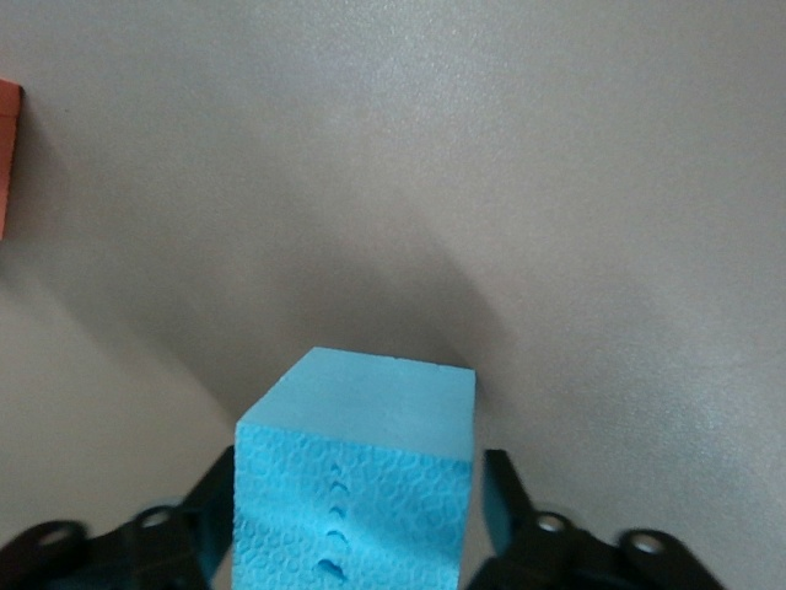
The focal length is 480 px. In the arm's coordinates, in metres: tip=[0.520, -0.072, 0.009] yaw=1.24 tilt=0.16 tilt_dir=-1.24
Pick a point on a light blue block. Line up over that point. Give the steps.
Light blue block: pixel (354, 486)
Spot straight below the gripper: (367, 480)
Error right in the image ≈ 0.006 m (measured in the arm's xy plane; from this camera angle, the point appears left of the landing spot)
Error up in the image ≈ 0.026 m
Image right, in the arm's axes = (cos(yaw), sin(yaw)) = (cos(1.24), sin(1.24)) = (0.325, 0.946)
Image up, in the arm's axes = (-sin(yaw), cos(yaw)) = (-0.946, 0.325)
Move = error right × image right + error up × image up = 0.006 × (0.325, 0.946) + 0.026 × (-0.946, 0.325) = (-0.023, 0.014) m
Target = tip + move = (0.520, -0.072) + (-0.023, 0.014) = (0.497, -0.058) m
Distance to move = √((-0.023)² + 0.014²) = 0.027 m
Lined up to begin with (within 0.02 m)? 0.027 ≥ 0.02, so no
